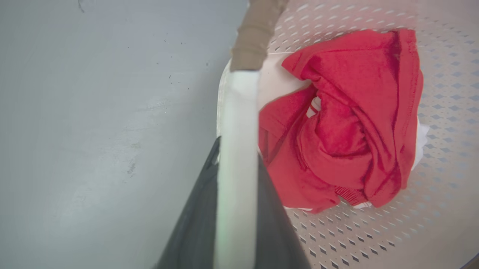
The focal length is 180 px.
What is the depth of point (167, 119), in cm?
32.2
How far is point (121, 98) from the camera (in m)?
0.306
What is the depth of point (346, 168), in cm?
20.0
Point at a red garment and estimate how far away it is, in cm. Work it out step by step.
Position in the image: (339, 152)
Edges: (339, 38), (342, 197)
Size in pixels = √((342 - 339)² + (197 - 38)²) = 159 px
Real size ≈ 18.6 cm
Depth = focal length · real size / size in pixels = 180 · 18.6 / 159 = 21.1 cm
